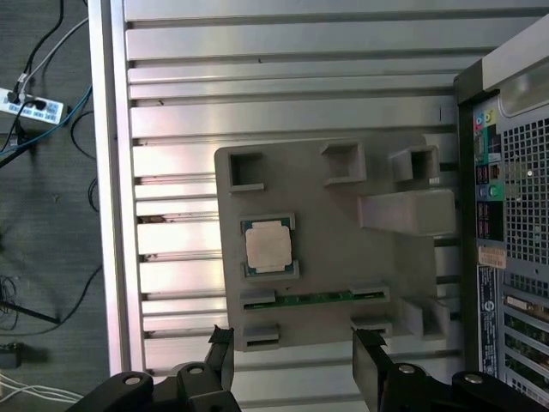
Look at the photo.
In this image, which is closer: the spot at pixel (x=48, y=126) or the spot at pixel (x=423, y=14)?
the spot at pixel (x=423, y=14)
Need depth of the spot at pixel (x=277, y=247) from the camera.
33.1 centimetres
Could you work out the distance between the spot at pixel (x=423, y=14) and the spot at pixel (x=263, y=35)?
16.9 centimetres
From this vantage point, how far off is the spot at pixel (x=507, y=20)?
35.3 centimetres
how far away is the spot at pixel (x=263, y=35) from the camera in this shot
34.9 centimetres
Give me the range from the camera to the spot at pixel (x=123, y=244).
35.2 centimetres
